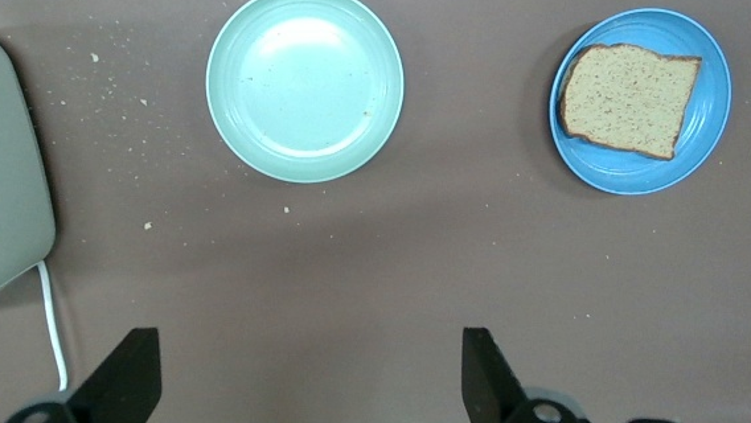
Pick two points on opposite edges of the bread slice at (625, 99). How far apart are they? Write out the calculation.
Real span ≈ 10.7 cm
Opposite edges: (615, 147), (638, 46)
Apparent span = √((638 − 615)² + (147 − 46)²) = 104 px
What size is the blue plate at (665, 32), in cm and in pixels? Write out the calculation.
Real span ≈ 19.7 cm
Opposite edges: (639, 9), (639, 193)
Apparent span = 193 − 9 = 184 px
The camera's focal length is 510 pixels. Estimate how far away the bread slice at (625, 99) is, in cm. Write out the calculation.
Depth = focal length × real span / apparent span = 510 × 10.7 / 104 = 52.5 cm
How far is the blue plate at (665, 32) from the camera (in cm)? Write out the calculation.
Depth = focal length × real span / apparent span = 510 × 19.7 / 184 = 54.6 cm
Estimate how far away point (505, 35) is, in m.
0.54
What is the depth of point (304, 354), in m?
0.59
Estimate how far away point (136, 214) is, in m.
0.55
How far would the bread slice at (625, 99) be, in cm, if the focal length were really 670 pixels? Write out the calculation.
Depth = focal length × real span / apparent span = 670 × 10.7 / 104 = 68.9 cm
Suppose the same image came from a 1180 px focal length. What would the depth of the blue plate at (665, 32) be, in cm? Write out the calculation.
Depth = focal length × real span / apparent span = 1180 × 19.7 / 184 = 126.3 cm
